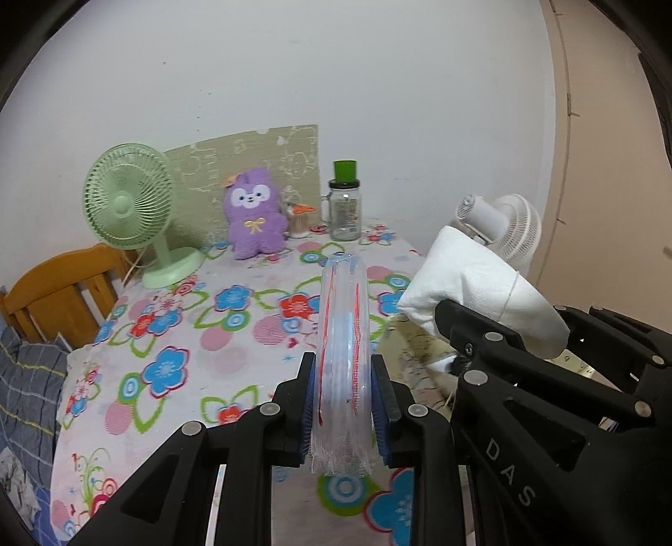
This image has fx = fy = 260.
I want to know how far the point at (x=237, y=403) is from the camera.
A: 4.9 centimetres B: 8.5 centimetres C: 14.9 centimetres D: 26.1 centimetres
D
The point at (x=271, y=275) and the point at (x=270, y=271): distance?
1.4 centimetres
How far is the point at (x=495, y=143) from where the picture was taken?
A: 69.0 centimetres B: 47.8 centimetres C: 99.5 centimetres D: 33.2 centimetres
A
